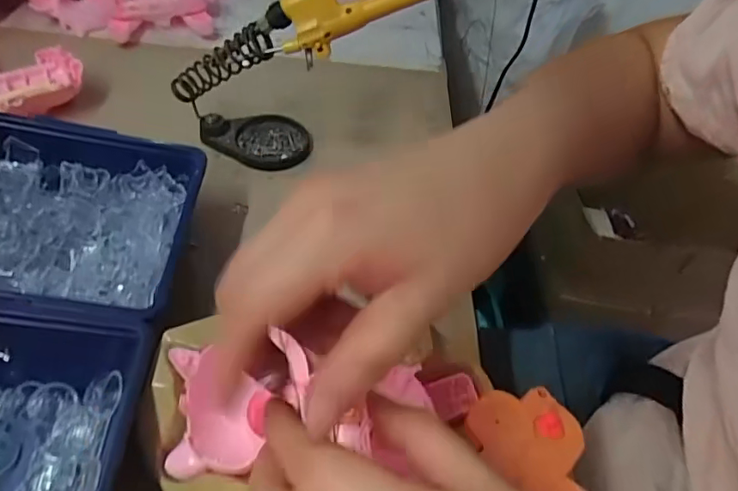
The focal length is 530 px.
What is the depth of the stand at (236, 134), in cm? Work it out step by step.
Edge pixels: (214, 48), (285, 170)
True size ≈ 11.4 cm
Size in the image = √((285 - 214)² + (170 - 48)²) = 141 px
Distance from the camera = focal length × true size / size in the image = 530 × 11.4 / 141 = 42.9 cm
